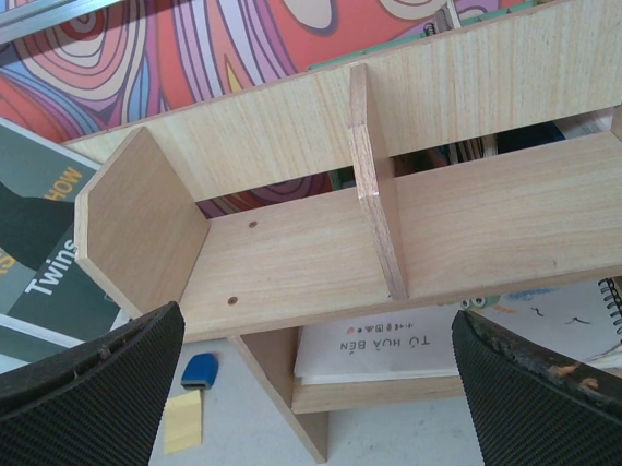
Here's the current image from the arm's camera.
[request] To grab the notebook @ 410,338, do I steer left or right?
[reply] right
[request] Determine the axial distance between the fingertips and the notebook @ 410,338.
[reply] approximately 121 mm
